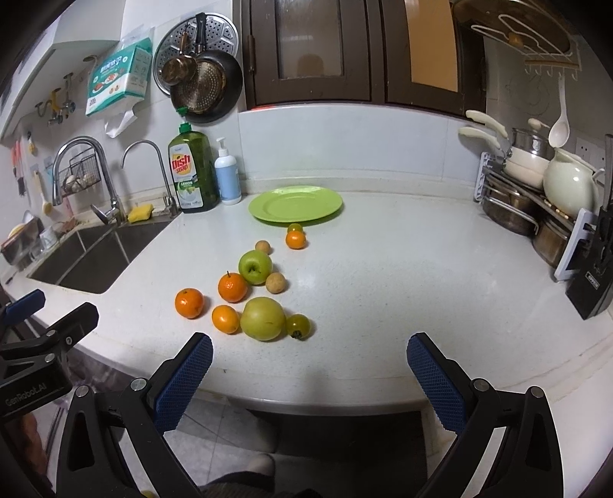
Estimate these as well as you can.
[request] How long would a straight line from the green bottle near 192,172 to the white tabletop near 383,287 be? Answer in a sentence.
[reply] The distance of the green bottle near 192,172 from the white tabletop near 383,287 is about 52.5 cm.
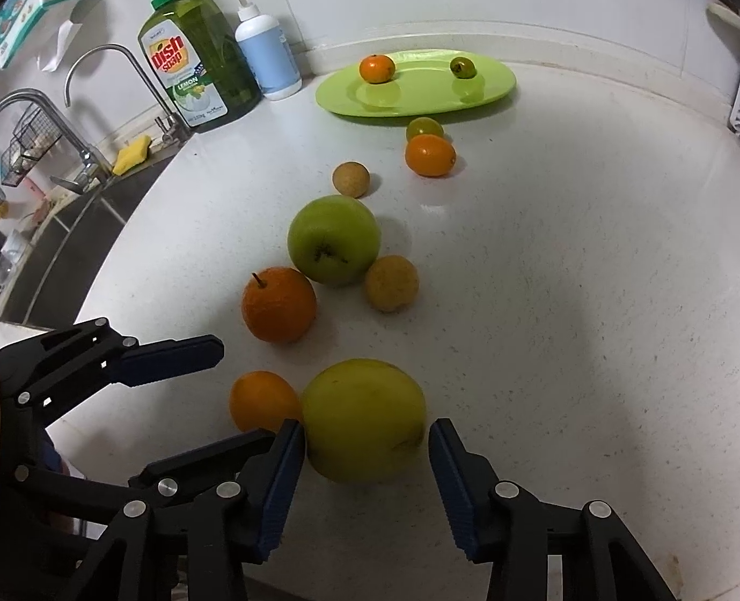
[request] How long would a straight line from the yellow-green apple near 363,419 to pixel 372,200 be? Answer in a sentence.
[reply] The distance of the yellow-green apple near 363,419 from pixel 372,200 is about 16.6 cm.
